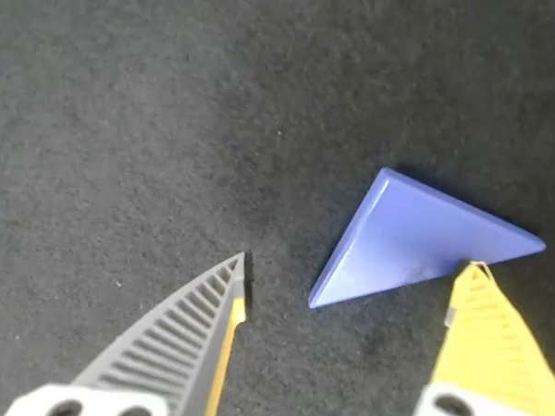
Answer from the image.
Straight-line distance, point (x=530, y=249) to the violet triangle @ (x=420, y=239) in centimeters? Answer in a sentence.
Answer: Point (x=530, y=249) and the violet triangle @ (x=420, y=239) sit about 2.9 cm from each other.
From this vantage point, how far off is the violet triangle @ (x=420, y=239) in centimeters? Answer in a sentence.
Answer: The camera depth at the violet triangle @ (x=420, y=239) is 12.2 cm.
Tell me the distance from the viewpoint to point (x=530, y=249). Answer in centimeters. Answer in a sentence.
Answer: From the lens, point (x=530, y=249) is about 11.8 cm away.
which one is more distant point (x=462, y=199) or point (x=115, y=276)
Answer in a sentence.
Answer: Of point (x=462, y=199) and point (x=115, y=276), the one sitting further away is point (x=115, y=276).
